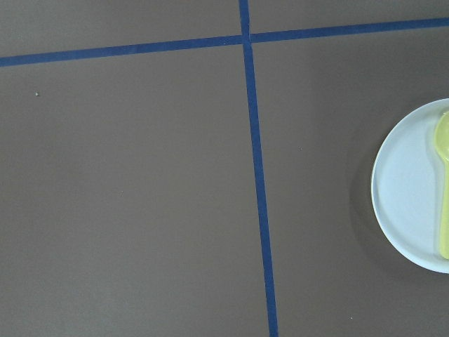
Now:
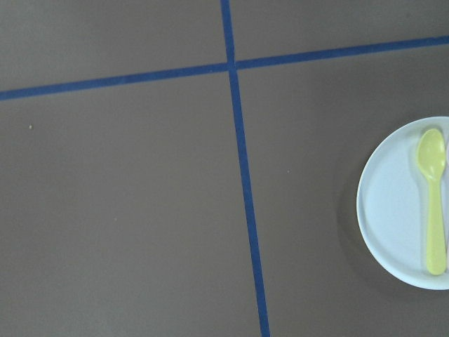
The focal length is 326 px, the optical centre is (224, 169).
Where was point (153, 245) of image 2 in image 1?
[172, 193]
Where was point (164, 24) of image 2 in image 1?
out of view
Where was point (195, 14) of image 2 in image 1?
out of view
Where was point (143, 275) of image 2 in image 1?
[160, 223]
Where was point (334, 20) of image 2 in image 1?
out of view
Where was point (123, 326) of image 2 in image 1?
[137, 272]
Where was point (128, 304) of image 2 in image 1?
[143, 251]
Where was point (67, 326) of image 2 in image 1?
[81, 269]
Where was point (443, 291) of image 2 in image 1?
out of view
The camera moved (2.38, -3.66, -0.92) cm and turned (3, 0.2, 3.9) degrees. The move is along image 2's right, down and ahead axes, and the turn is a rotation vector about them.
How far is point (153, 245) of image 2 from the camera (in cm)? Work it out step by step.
Match in image 1: (172, 193)
Lens distortion: small
Without the rotation = (172, 193) rotated by (-3, -0.2, -3.9) degrees = (173, 214)
Parallax in y = 214 - 245 = -31 px
Pixels from centre = 214 - 169 = 45 px
Depth = (focal length × move down - pixels from centre × move ahead) / parallax = (326 × (-3.66) - 45 × (-0.92)) / (-31) = (-1193.16 - (-41.4)) / (-31) = -1151.76 / (-31) = 37.2 cm
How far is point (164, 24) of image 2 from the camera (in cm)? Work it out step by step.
Match in image 1: out of view, so can't triangulate
Depth ≈ 37.6 cm
